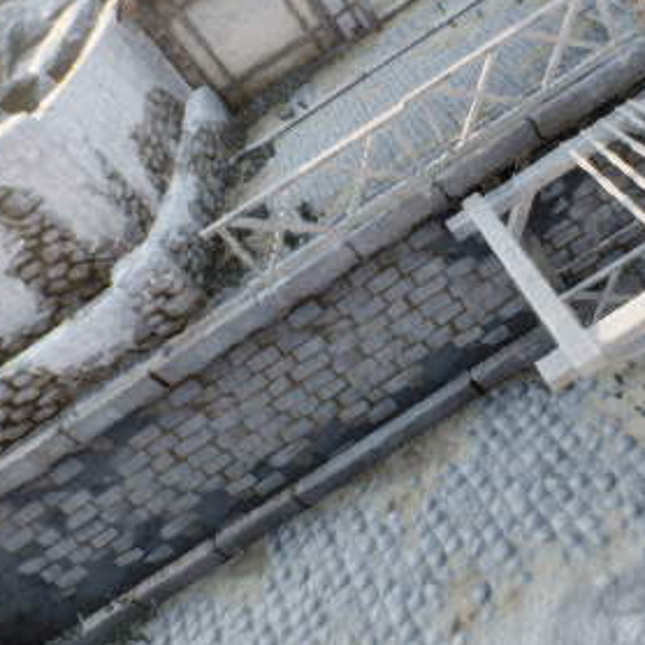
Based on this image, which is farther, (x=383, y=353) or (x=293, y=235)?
(x=383, y=353)

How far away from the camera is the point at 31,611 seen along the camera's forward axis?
1255 centimetres

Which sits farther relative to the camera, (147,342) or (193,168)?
(193,168)

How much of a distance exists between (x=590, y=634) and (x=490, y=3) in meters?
9.50

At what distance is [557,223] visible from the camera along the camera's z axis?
10071 mm

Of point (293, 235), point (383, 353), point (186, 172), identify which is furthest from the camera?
point (186, 172)

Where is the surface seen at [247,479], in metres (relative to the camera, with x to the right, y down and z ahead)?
(-1.02, 2.18, 11.73)

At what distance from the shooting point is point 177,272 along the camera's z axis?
33.2 ft

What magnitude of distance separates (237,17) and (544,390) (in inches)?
345

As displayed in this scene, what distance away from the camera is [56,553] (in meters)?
12.1

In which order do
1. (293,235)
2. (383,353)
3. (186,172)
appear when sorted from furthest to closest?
1. (186,172)
2. (383,353)
3. (293,235)

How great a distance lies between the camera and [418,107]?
1095 cm

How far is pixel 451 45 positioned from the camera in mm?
11717

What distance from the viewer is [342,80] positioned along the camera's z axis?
1328cm

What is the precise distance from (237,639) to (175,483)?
224 cm

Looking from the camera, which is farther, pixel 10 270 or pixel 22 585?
pixel 22 585

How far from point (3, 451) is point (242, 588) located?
12.7 ft

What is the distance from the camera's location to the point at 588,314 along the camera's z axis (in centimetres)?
1059

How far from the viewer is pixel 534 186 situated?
880 cm

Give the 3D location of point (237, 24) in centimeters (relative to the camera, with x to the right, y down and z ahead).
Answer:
(-159, -570, 1362)

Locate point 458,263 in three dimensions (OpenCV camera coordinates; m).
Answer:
(1.93, -0.87, 10.26)

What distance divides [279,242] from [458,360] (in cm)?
331

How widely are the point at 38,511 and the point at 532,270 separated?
7968 mm
